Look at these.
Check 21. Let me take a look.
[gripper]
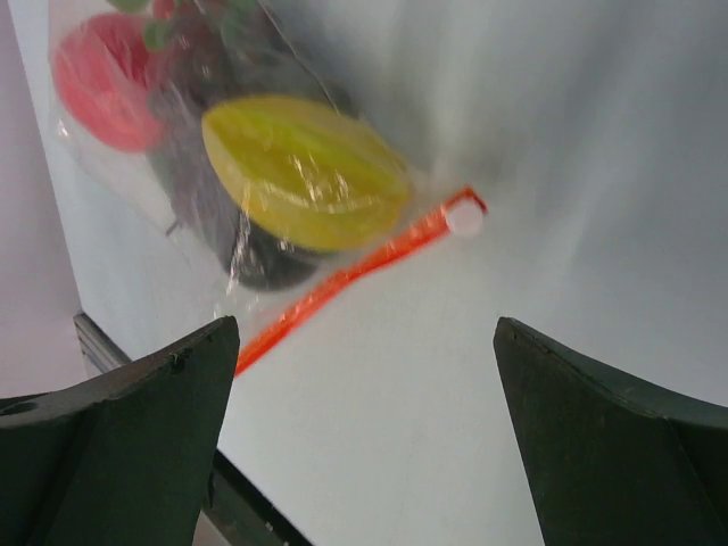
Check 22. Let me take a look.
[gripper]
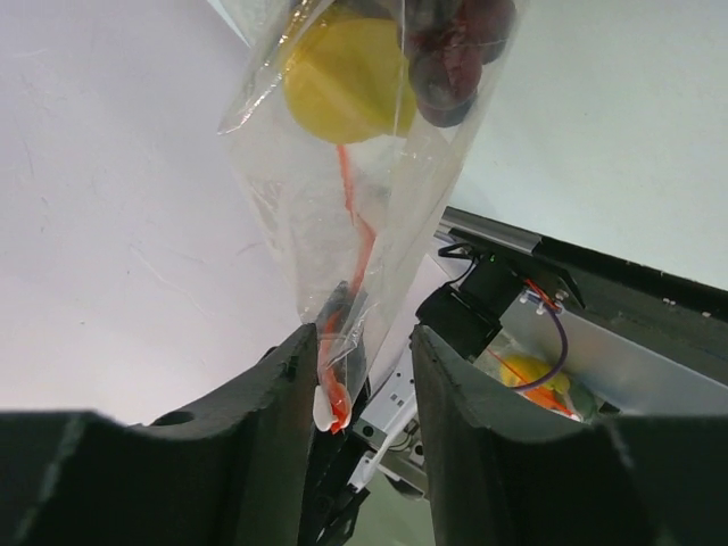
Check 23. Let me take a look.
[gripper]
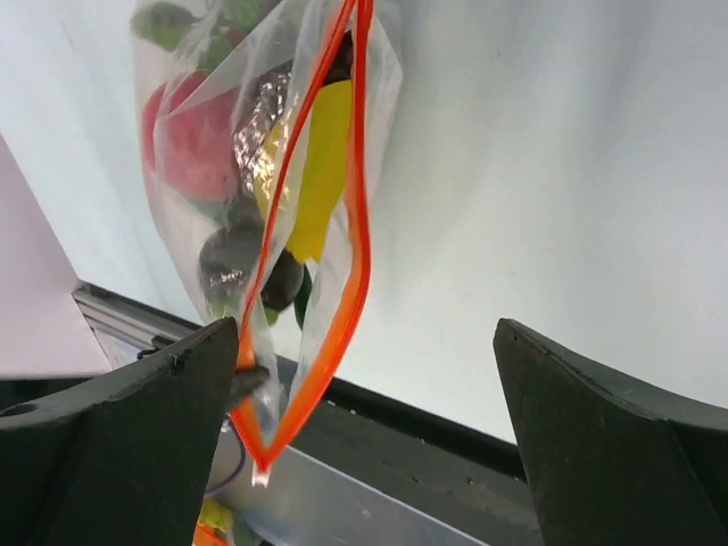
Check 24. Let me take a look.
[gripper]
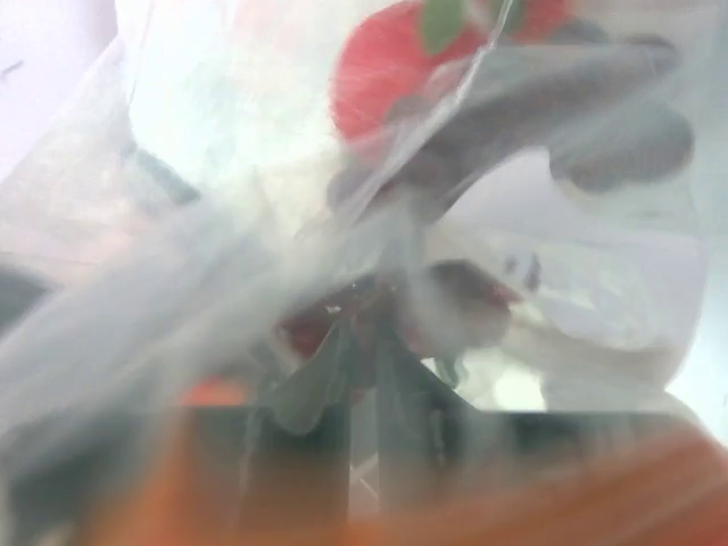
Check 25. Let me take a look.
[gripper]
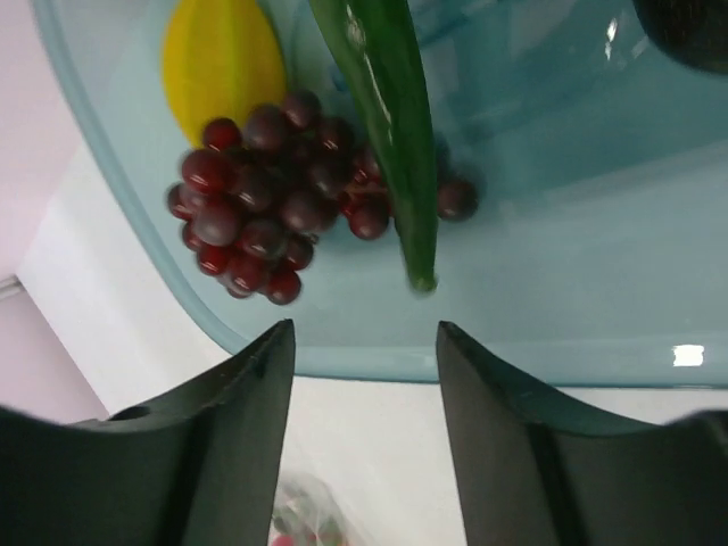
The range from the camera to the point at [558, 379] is 253 mm.
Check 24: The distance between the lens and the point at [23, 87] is 556 mm.
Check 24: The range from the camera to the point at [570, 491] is 30 mm.
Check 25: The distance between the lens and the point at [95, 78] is 333 mm.
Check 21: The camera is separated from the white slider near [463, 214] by 213 mm.
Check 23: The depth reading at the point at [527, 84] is 222 mm.
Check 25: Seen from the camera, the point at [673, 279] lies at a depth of 199 mm.
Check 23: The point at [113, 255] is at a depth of 569 mm.
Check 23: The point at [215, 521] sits 807 mm from the camera.
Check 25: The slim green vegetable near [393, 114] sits 167 mm from the camera.
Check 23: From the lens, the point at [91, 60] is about 391 mm away.
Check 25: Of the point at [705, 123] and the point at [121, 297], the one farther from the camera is the point at [121, 297].
